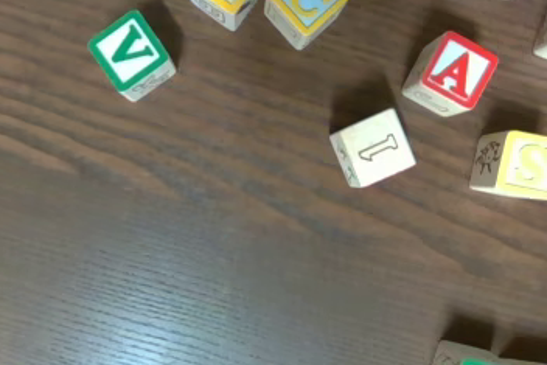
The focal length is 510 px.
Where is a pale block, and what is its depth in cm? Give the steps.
Location: (370, 143)
Edge pixels: (341, 163), (404, 136)
Apparent span = sqrt((404 - 341)^2 + (163 - 136)^2) = 69 px
Physical span: about 3.2 cm
Distance from the camera = focal length * physical span / apparent span = 510 * 3.2 / 69 = 23.7 cm
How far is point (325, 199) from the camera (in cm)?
27.8
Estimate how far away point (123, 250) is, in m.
0.28
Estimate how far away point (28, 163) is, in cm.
28.0
